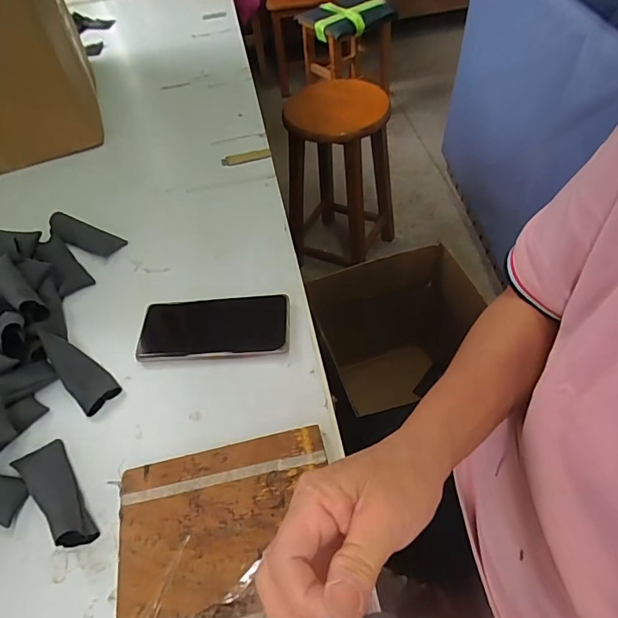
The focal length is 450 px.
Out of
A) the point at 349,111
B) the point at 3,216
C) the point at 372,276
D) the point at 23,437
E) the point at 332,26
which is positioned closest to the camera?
the point at 23,437

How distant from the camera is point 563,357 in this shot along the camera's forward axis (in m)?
0.28

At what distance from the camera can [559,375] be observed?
0.28 m

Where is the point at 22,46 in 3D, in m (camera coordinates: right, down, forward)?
(-0.387, -0.354, 0.609)

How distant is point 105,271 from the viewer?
570mm

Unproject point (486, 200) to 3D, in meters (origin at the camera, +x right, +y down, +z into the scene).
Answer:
(0.665, -0.406, 1.692)

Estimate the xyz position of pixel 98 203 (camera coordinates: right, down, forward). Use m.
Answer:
(-0.362, -0.181, 0.778)

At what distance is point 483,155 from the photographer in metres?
1.68

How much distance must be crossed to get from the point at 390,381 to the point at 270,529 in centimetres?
100.2

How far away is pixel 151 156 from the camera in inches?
30.79

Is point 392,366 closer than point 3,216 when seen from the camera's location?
No

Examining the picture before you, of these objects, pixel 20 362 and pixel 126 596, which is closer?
pixel 126 596

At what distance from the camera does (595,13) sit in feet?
4.32

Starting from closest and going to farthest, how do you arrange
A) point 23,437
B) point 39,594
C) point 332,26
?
point 39,594, point 23,437, point 332,26

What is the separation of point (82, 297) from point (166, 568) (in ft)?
1.14

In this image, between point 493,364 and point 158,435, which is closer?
point 493,364

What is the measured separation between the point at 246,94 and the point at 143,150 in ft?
0.77

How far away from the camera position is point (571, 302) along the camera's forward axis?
29.0 centimetres

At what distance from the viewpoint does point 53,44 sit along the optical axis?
2.208 feet

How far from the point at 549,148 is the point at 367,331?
99.3cm

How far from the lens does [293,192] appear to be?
1.39 meters

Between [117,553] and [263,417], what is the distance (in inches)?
6.35

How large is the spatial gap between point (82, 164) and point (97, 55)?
388 millimetres
